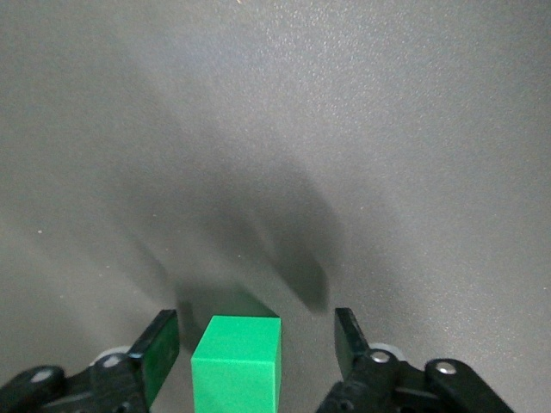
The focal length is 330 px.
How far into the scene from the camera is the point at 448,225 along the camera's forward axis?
150 mm

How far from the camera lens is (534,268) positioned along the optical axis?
151 mm

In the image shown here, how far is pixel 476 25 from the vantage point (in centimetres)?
13.3

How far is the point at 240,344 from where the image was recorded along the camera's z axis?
0.476 ft

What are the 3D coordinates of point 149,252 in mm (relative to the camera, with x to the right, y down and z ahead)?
(-63, 21, 164)

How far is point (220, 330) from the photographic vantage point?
6.11 inches

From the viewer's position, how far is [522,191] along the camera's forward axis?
145 mm

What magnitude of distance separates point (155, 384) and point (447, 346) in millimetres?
135

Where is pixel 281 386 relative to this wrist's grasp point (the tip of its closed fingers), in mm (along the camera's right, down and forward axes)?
(12, 30, 9)

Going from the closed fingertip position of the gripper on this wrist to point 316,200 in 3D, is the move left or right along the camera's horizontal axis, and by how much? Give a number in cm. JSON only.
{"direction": "right", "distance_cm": 2.8}

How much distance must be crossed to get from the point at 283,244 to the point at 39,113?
0.129 metres

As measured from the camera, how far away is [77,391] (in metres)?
0.103

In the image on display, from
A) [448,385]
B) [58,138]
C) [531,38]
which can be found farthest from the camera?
[58,138]

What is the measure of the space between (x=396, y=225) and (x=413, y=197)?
15 mm

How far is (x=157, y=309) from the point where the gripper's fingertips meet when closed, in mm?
53

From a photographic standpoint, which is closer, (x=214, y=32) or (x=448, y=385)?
(x=448, y=385)

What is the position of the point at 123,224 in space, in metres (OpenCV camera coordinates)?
(-0.075, 0.007, 0.162)

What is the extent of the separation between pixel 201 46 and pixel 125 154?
2.35 inches

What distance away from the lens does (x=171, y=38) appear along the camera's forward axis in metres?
0.142

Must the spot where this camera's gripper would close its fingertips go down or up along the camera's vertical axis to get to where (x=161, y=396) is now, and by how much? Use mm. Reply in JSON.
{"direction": "down", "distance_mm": 39}

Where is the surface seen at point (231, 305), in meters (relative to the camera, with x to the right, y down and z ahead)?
(-0.023, 0.048, 0.166)

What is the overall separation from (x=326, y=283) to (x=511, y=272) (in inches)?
3.35

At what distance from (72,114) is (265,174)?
3.66 inches

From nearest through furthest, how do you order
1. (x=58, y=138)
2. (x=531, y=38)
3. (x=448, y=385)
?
(x=448, y=385) → (x=531, y=38) → (x=58, y=138)

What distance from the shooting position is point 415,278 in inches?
6.16

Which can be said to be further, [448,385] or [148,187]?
[148,187]
